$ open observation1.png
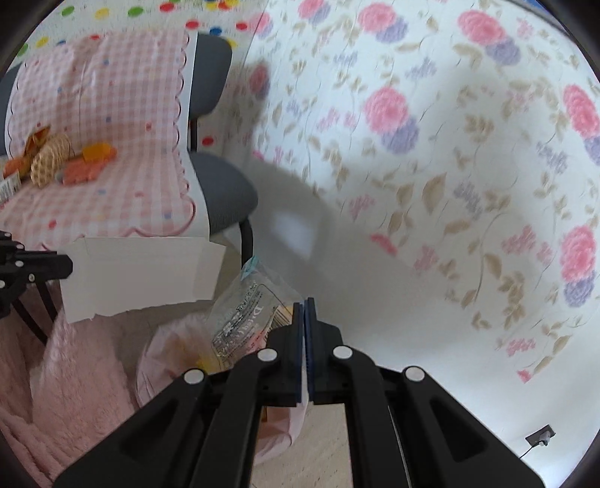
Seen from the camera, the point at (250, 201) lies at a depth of 357 mm.
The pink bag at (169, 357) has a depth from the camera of 320 mm.
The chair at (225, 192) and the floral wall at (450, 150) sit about 409 mm from each other.
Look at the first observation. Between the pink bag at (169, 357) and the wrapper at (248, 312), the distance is 258 mm.
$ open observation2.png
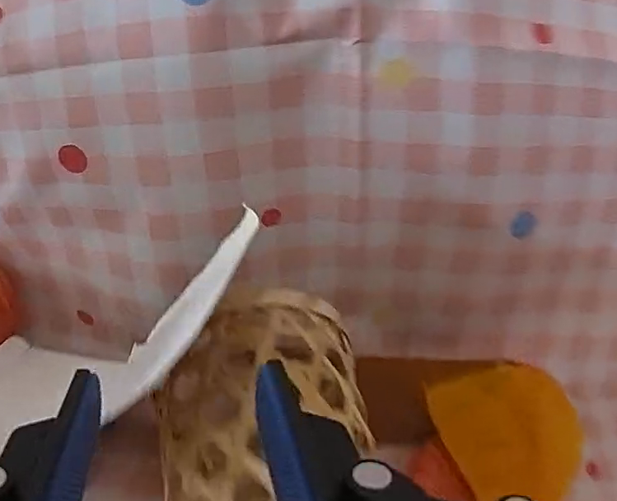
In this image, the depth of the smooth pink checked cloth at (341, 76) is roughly 204 mm.
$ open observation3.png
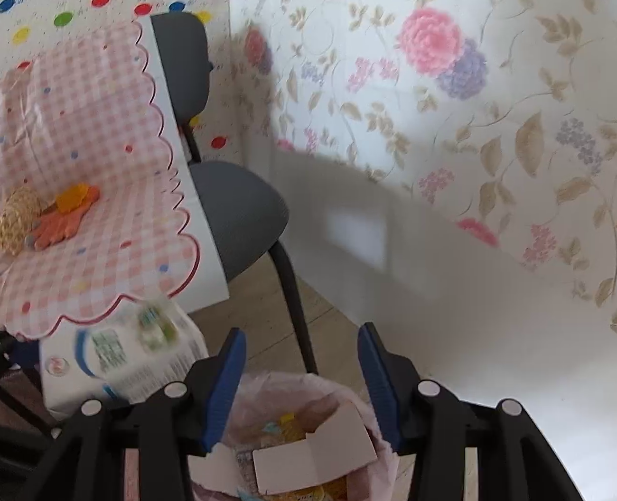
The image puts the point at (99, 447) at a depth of 45 mm.
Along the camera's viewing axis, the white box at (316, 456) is 328 mm out.
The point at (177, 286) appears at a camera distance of 254 mm.
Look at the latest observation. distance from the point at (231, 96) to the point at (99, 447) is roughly 932 mm
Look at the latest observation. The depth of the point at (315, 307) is 837 mm.
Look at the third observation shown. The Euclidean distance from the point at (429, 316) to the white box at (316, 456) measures 350 mm.
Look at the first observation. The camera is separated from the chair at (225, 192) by 344 mm.
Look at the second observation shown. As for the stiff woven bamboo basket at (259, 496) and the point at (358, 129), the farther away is the point at (358, 129).
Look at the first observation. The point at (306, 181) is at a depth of 604 mm.
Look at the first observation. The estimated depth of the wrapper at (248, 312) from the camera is 185 mm.
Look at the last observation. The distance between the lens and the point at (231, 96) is 793 mm.
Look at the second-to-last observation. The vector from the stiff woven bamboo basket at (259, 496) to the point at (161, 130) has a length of 150 mm.
